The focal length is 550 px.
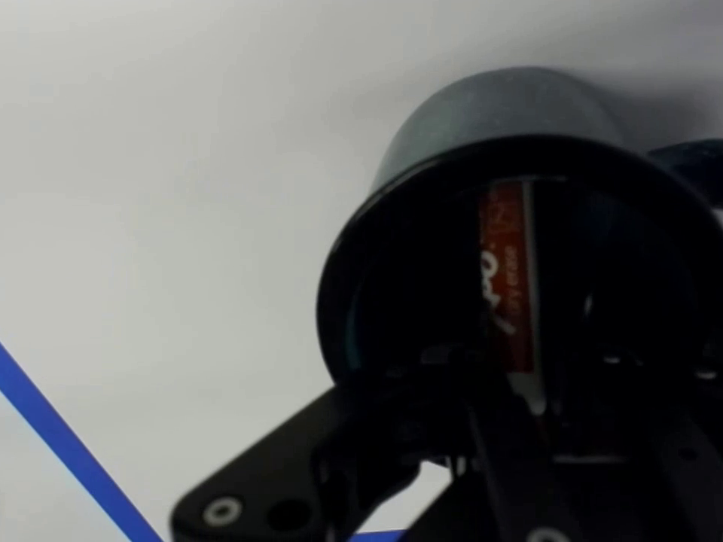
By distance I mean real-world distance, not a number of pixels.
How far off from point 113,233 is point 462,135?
0.189 m

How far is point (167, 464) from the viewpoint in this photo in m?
0.340

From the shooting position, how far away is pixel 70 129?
0.754ft

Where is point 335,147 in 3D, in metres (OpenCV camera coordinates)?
(-0.010, -0.047, 0.214)

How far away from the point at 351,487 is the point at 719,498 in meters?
0.060

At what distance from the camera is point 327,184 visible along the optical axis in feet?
0.732

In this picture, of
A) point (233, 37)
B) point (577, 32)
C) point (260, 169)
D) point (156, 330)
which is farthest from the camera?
point (156, 330)

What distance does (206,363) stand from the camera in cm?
28.9

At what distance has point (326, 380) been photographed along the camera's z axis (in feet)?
0.924

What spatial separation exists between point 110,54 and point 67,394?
19.6 cm

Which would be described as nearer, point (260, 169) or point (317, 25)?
point (317, 25)

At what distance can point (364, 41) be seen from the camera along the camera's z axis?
0.628 feet

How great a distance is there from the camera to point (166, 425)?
321mm

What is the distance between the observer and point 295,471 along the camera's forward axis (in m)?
0.092

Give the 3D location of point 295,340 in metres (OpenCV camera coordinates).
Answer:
(-0.031, 0.034, 0.270)

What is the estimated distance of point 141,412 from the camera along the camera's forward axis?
0.318m

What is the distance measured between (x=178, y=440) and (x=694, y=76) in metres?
0.308

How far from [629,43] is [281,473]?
0.171 metres

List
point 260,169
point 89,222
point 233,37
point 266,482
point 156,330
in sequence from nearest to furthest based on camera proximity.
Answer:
point 266,482, point 233,37, point 260,169, point 89,222, point 156,330

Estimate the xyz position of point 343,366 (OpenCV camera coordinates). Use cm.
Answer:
(-0.5, 2.6, 14.9)

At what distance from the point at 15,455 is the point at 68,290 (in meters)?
0.151

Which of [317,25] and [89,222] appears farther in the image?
[89,222]

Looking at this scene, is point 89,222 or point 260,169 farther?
point 89,222
